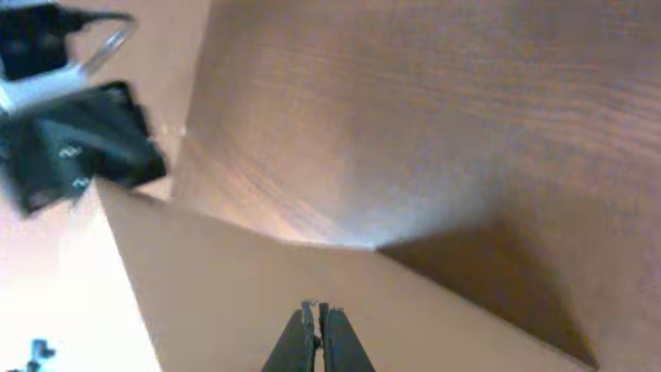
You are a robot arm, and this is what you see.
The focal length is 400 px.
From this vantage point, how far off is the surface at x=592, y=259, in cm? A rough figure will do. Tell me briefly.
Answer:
23 cm, roughly.
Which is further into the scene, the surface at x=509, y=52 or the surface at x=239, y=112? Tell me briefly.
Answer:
The surface at x=239, y=112.
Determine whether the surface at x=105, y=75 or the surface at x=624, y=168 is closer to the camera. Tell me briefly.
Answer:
The surface at x=624, y=168, it seems.
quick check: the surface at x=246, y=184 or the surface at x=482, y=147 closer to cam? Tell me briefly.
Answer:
Looks like the surface at x=482, y=147.
